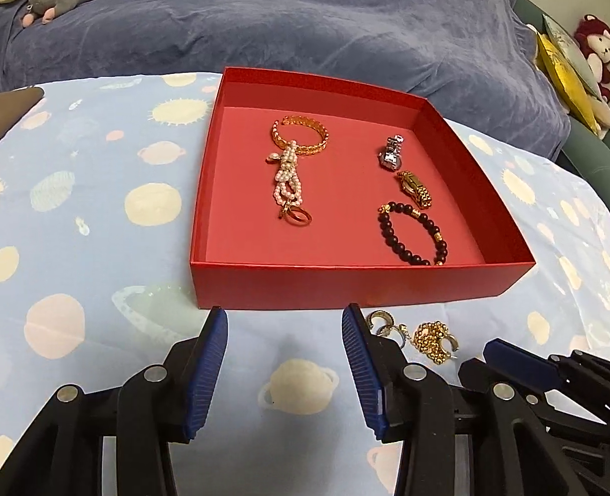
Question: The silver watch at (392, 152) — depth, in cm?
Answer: 30.1 cm

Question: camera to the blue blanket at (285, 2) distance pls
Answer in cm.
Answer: 73.1 cm

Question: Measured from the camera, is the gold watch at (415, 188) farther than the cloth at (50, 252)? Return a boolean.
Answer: true

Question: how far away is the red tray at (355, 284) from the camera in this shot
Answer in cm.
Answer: 16.9 cm

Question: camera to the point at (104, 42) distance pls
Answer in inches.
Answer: 22.4 in

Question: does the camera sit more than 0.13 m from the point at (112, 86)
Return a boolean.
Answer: true

